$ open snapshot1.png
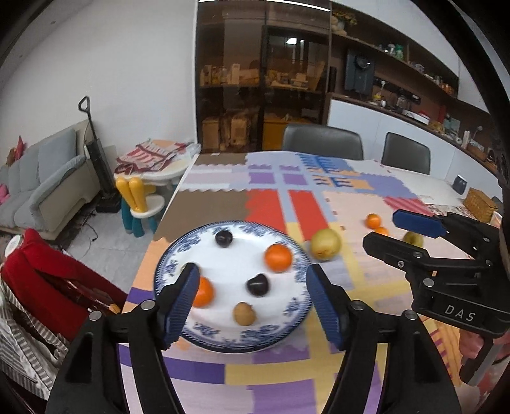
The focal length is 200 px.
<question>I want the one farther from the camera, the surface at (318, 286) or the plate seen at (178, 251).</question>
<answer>plate seen at (178, 251)</answer>
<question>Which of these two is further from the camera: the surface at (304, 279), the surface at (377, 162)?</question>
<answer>surface at (377, 162)</answer>
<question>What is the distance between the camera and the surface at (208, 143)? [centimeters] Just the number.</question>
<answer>127.1</answer>
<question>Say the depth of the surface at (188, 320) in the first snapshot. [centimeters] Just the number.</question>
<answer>19.1</answer>
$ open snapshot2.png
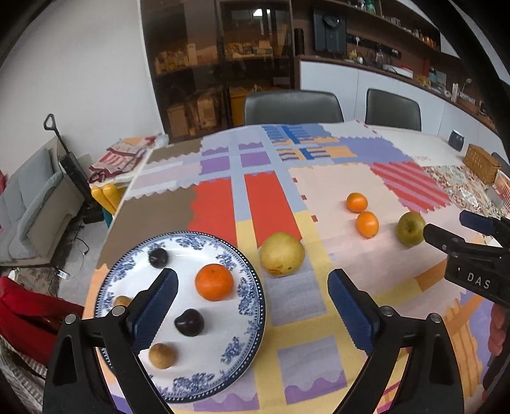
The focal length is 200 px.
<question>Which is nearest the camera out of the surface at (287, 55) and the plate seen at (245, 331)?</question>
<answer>plate seen at (245, 331)</answer>
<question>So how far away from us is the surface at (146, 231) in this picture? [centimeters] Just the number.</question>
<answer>28.2</answer>
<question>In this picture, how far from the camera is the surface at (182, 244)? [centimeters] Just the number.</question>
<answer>24.8</answer>
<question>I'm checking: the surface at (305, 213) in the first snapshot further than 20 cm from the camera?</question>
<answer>yes</answer>
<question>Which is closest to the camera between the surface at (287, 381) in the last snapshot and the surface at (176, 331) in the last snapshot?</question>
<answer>surface at (287, 381) in the last snapshot</answer>
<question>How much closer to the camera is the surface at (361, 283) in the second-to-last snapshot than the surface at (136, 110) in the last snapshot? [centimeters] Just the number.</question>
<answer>89.1</answer>
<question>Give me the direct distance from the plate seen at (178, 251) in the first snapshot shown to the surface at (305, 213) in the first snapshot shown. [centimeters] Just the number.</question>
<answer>24.8</answer>
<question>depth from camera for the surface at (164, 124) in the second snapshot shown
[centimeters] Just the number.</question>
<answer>102.0</answer>
